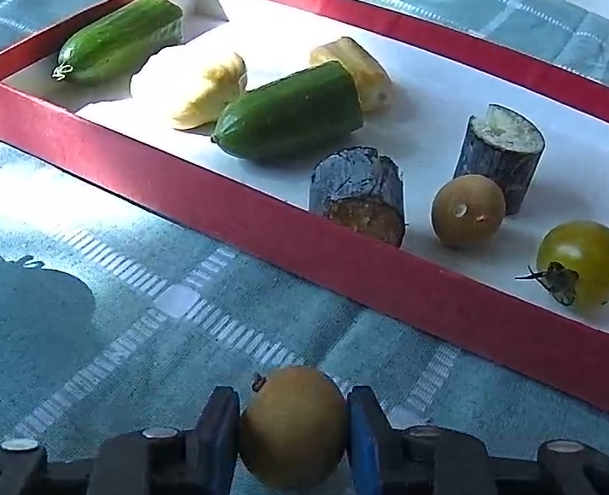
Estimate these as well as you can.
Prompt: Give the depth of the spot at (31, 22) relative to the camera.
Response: 363 mm

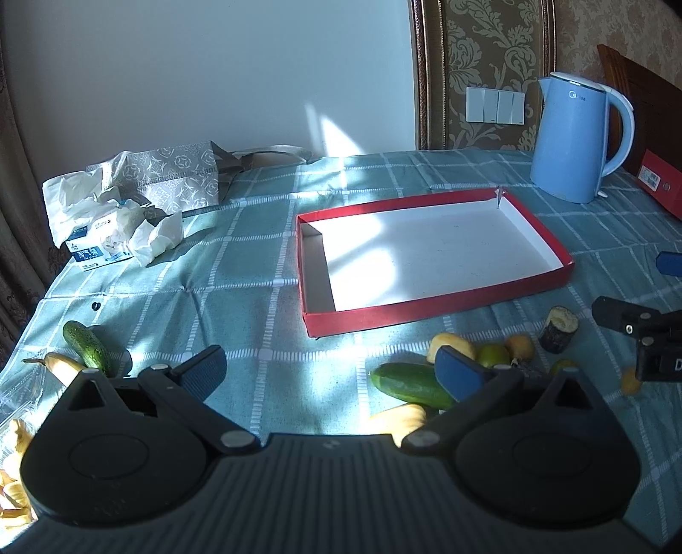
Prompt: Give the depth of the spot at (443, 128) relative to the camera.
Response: 677 mm

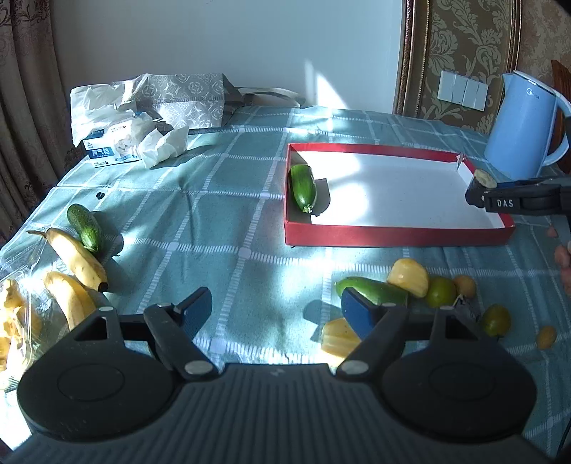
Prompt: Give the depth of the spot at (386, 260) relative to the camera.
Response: 273 mm

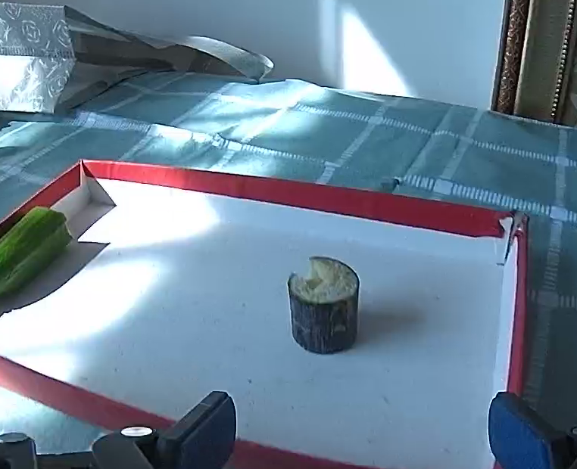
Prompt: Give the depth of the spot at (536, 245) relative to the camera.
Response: 354 mm

